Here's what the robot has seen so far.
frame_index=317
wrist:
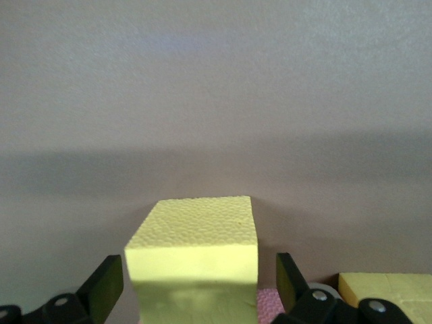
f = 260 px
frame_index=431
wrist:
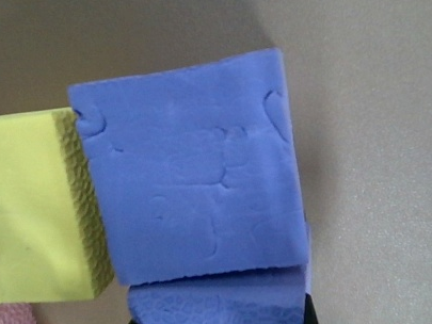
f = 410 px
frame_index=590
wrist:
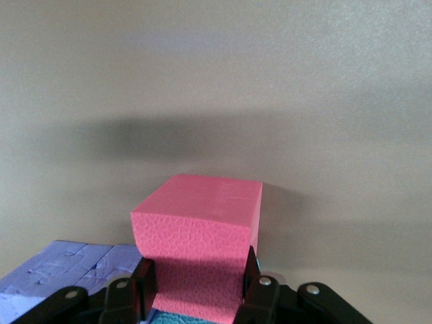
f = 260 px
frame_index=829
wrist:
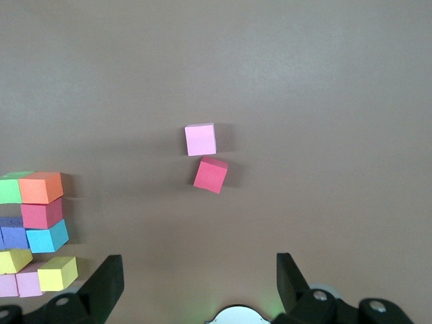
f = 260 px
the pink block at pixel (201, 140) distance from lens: 54.5 centimetres
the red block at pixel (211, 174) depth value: 56.9 centimetres
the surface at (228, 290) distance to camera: 70.3 centimetres
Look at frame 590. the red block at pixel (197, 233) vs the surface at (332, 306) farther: the red block at pixel (197, 233)
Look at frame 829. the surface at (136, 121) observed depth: 60.5 centimetres
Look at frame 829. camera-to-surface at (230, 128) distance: 59.9 centimetres
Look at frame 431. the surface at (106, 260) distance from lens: 13.7 centimetres
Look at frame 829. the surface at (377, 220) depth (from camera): 63.5 centimetres
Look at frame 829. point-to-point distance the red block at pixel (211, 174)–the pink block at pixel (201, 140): 7.9 centimetres
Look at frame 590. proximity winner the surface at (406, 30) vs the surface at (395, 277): the surface at (406, 30)
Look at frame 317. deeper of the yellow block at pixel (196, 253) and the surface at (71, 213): the surface at (71, 213)
